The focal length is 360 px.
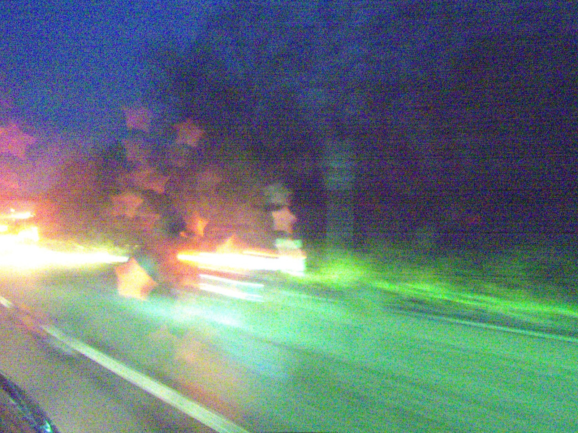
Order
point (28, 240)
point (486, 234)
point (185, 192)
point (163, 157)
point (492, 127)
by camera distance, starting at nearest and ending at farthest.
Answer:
point (486, 234), point (492, 127), point (28, 240), point (185, 192), point (163, 157)

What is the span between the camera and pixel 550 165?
29.3 ft

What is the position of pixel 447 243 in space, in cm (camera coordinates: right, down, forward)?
(448, 74, 998)

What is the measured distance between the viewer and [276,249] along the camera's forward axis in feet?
15.4

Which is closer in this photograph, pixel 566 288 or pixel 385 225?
pixel 566 288

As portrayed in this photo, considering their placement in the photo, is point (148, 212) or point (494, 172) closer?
point (494, 172)

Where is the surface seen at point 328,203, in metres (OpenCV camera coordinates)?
(1.67, -0.54, 14.90)

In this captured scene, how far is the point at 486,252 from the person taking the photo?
9.05 m

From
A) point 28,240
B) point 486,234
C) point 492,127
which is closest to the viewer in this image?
point 486,234

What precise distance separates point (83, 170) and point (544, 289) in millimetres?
40895

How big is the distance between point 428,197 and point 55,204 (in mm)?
44846

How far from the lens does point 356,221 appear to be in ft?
44.2

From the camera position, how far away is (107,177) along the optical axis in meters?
32.8

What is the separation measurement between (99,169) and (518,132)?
36.3 m

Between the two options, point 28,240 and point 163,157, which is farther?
point 163,157

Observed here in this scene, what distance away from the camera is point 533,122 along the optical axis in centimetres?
886

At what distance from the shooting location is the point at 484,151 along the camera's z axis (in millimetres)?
11257

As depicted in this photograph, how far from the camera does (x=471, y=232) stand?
1006cm

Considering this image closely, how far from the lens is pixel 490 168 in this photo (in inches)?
441

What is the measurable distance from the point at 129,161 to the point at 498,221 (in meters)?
32.9

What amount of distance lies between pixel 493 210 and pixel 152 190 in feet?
70.9

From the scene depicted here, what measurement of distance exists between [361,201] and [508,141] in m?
5.14

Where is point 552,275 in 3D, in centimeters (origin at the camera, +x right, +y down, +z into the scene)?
(577, 126, 767)
